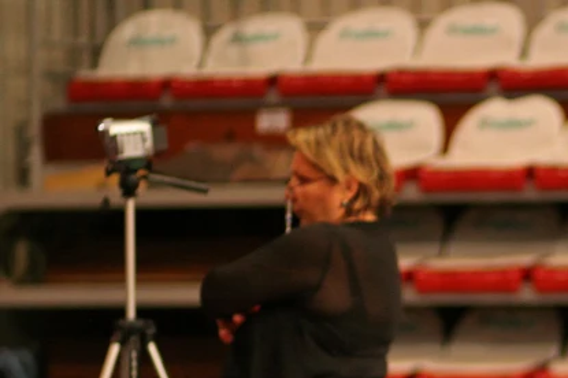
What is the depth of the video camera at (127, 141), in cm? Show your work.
Edge pixels: (97, 132), (166, 132)
Physical size ≈ 22.7 cm
Size in the image = 166 - 97 = 69 px
Focal length ≈ 2920 px
Distance from the camera = focal length * physical size / size in the image = 2920 * 22.7 / 69 = 960.6 cm
